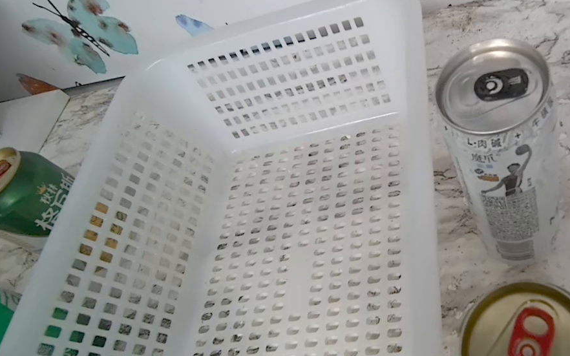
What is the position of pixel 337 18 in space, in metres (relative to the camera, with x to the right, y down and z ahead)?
(0.044, -0.116, 0.341)

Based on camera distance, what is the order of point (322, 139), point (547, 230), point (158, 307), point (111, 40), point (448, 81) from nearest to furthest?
point (448, 81), point (547, 230), point (158, 307), point (322, 139), point (111, 40)

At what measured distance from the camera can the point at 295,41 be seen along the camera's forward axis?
14.47 inches

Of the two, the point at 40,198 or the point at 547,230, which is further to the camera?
the point at 40,198

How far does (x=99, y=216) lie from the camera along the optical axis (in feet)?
1.213

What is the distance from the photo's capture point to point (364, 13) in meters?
0.329

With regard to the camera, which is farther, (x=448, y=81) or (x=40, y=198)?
(x=40, y=198)

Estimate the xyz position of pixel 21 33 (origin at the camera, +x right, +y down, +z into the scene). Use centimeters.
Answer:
(-31.8, -17.4, 68.1)

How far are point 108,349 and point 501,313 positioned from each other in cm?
28.4

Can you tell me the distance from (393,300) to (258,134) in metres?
0.208

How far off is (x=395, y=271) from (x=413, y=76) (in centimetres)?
13.3

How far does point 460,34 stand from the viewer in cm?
40.5

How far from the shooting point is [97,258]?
36.4 cm

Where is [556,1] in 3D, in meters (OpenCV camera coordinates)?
(0.258, -0.161, 0.363)

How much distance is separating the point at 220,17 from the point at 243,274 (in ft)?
1.021

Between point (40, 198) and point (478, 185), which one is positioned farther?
point (40, 198)

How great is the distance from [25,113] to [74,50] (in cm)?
9.9

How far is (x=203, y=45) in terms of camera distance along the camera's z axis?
39.8cm

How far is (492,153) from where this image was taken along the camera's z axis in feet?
0.585

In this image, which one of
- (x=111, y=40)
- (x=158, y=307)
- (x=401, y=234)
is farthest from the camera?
(x=111, y=40)

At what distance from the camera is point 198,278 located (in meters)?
0.408

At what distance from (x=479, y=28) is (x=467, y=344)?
33.0 centimetres

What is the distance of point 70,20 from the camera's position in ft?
2.093
